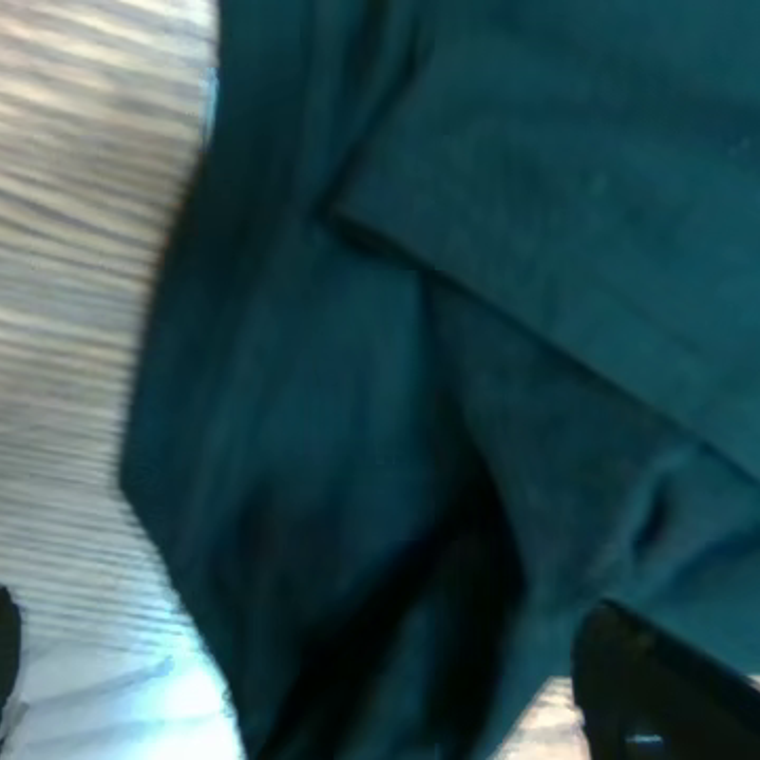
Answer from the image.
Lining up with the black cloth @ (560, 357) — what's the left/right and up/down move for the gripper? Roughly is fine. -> 6cm right, then 0cm up
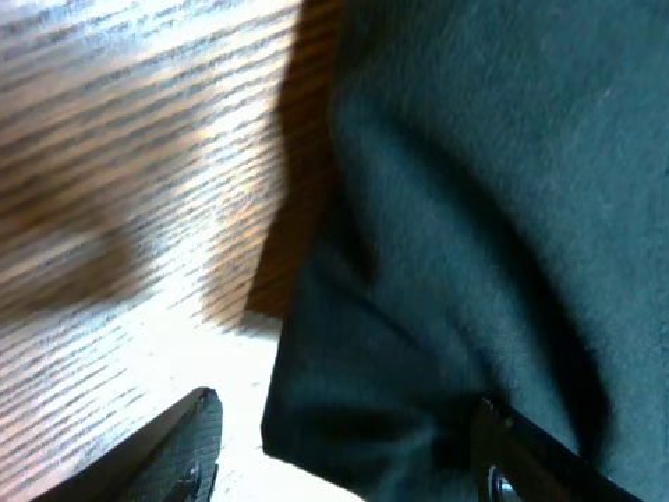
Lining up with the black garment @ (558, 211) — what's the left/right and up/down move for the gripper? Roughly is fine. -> 4cm right, then 4cm up
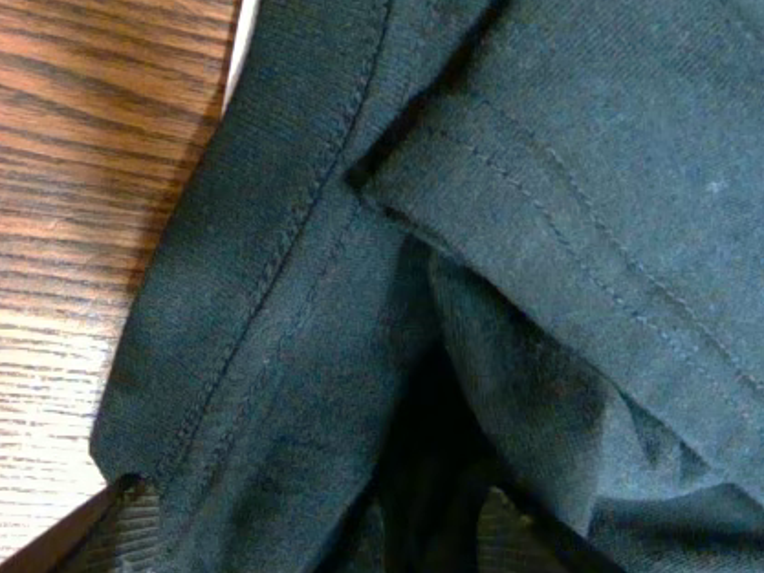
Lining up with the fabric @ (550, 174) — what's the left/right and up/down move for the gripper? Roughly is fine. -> 4cm right, then 5cm up
